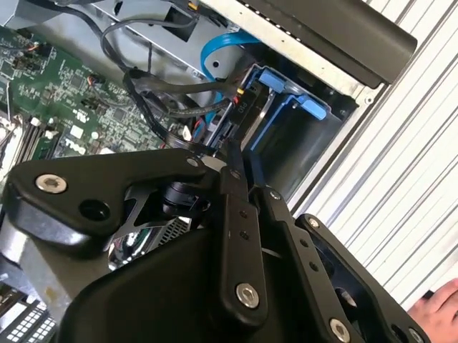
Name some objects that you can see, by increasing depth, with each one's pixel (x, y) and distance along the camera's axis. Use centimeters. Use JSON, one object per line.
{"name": "blue drive bracket", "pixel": [312, 106], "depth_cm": 17.6}
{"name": "green motherboard", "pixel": [53, 105], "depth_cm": 33.2}

